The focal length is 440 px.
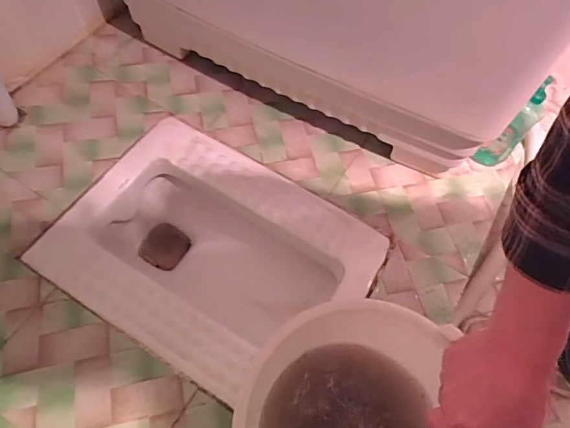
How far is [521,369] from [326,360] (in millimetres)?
306

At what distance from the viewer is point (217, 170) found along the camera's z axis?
886 millimetres

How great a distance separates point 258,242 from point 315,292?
0.487 ft

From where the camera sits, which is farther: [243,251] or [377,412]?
[243,251]

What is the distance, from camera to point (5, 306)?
2.369ft

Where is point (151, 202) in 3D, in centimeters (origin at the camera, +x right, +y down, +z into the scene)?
(-28.7, -2.6, 94.3)

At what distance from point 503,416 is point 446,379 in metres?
0.053

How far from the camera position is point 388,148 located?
2.883 ft

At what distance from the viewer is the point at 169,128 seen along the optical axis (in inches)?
36.35

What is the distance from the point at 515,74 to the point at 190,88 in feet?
2.132

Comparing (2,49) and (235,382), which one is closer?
(235,382)

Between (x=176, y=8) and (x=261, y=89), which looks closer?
(x=176, y=8)

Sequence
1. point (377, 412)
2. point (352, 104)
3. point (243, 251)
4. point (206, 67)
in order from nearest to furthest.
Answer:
point (377, 412), point (352, 104), point (243, 251), point (206, 67)

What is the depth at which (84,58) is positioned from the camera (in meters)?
1.001

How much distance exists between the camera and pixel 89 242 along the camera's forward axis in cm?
79.3

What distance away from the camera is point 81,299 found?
0.745 meters

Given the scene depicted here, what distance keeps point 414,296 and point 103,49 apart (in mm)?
868

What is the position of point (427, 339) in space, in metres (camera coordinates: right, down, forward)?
(0.180, 0.158, 0.556)

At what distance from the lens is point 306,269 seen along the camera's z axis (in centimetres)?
86.9

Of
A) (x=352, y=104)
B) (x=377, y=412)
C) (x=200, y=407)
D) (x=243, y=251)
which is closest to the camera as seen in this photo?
(x=377, y=412)

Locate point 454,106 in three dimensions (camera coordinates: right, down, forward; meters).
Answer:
(0.258, -0.164, 0.669)

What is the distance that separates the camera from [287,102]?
930 mm

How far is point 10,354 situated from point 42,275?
132 millimetres
